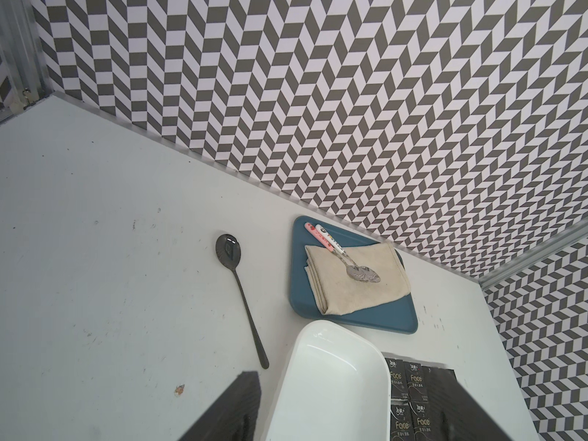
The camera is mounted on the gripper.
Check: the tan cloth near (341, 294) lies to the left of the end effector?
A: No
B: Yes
A
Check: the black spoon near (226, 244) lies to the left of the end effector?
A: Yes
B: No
A
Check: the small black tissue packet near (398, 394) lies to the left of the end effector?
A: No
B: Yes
A
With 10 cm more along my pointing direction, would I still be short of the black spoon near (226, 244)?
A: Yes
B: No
A
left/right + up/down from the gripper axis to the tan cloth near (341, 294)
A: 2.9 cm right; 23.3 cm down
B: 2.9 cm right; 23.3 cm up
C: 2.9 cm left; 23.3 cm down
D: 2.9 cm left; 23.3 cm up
A
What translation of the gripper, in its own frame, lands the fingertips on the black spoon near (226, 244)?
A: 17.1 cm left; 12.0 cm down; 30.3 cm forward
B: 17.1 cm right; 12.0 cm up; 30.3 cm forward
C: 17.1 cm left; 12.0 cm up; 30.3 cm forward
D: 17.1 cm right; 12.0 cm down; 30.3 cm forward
A
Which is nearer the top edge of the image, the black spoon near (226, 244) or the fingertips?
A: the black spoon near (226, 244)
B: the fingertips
A
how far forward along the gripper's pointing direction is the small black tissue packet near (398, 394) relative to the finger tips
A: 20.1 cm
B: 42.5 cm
A
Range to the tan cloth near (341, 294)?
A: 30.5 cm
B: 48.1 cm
B
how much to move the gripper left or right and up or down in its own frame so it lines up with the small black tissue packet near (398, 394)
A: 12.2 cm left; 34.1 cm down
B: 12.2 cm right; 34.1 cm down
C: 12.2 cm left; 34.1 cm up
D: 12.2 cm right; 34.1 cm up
B
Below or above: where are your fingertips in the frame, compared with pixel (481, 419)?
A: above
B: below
A
